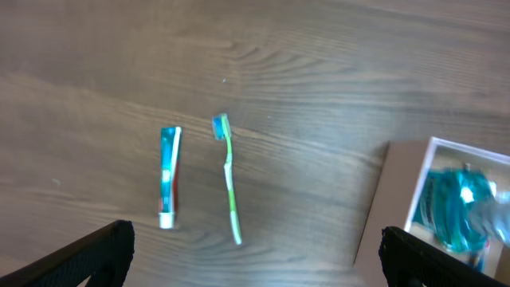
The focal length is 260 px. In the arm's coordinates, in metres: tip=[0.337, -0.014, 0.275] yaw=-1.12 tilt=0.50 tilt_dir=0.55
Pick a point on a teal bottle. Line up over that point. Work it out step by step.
Teal bottle: at (456, 187)
Going straight down, the gripper lands at: (265, 176)
Offset right in the picture ≈ 0.178 m
Offset up in the picture ≈ 0.001 m
Picture right, in the arm's axes = (cos(yaw), sin(yaw)) = (cos(-1.12), sin(-1.12)) = (0.436, -0.900)
Picture up, in the arm's axes = (-sin(yaw), cos(yaw)) = (0.900, 0.436)
Move = offset right * picture right + offset up * picture up = 0.178 * (0.436, -0.900) + 0.001 * (0.900, 0.436) = (0.079, -0.160) m
Target = tip + move = (0.337, -0.014) + (0.079, -0.160) = (0.416, -0.174) m
Length of the move = sqrt(0.079^2 + (-0.160)^2) = 0.178 m
Lined up already (within 0.02 m)? 0.178 >= 0.02, so no
